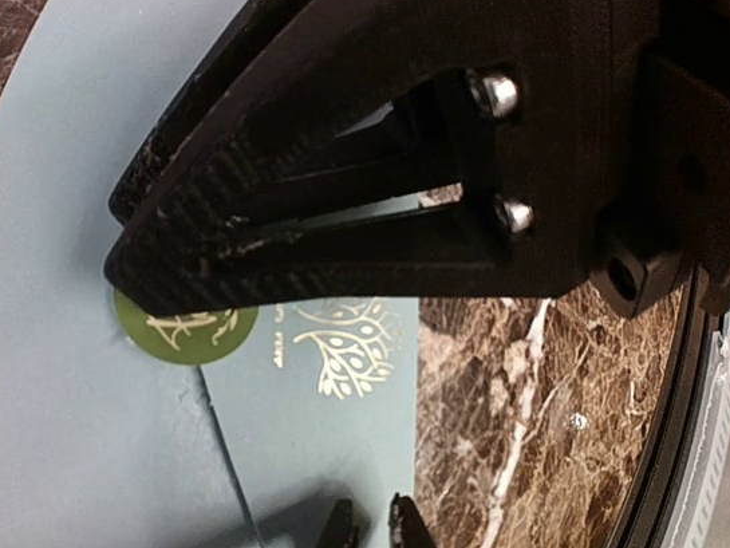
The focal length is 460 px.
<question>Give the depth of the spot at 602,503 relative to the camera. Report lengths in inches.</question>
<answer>5.9</answer>
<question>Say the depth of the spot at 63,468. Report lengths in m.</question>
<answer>0.068</answer>
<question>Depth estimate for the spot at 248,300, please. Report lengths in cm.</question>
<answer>7.1</answer>
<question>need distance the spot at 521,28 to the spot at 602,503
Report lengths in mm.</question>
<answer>177</answer>
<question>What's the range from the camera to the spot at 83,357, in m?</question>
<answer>0.075</answer>
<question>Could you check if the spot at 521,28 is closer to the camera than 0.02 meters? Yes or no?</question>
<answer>No</answer>
